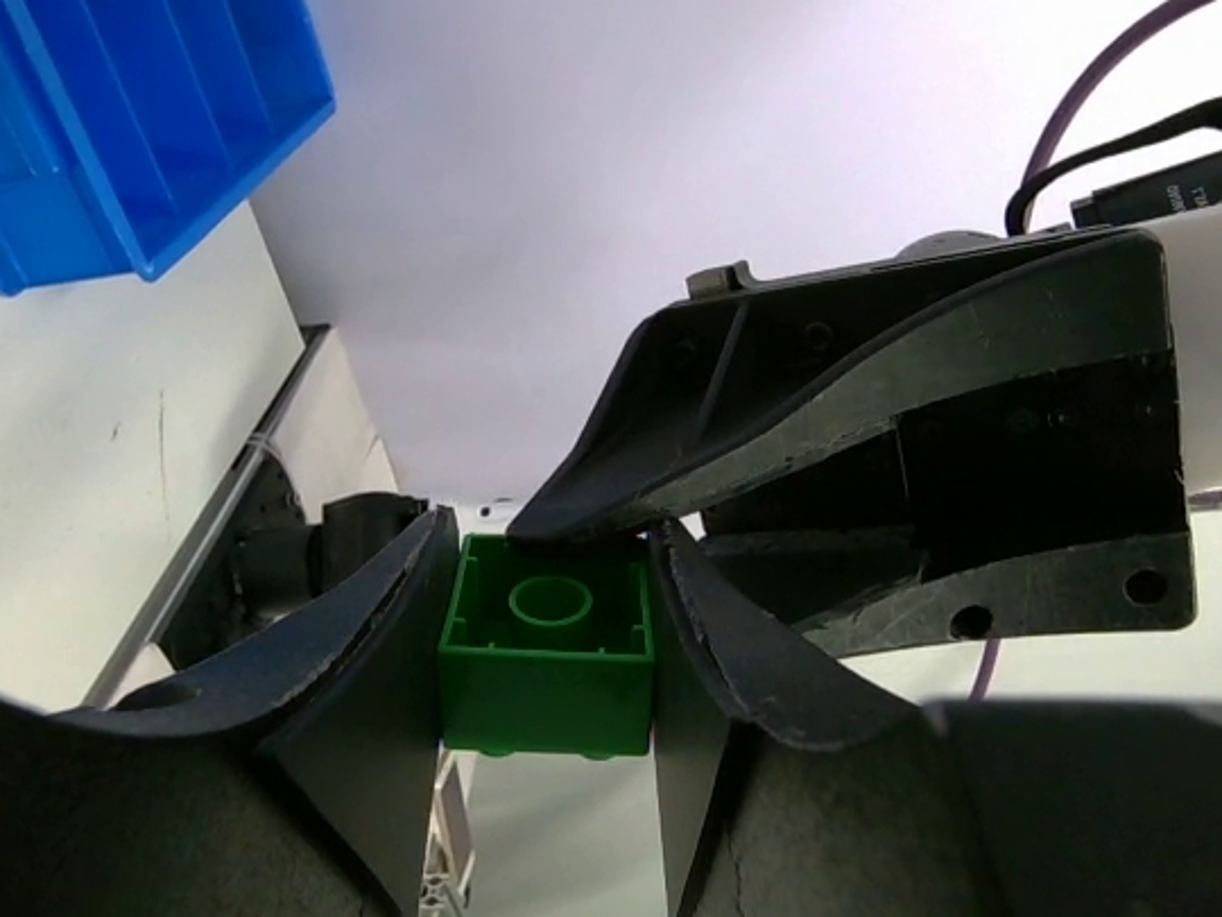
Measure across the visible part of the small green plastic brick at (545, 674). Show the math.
Actual size ≈ 3.1 cm
Edge pixels: (542, 750), (551, 556)
Size in the image = sqrt((551 - 542)^2 + (750 - 556)^2) = 194 px
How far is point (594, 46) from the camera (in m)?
0.70
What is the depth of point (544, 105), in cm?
72.7
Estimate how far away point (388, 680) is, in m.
0.09
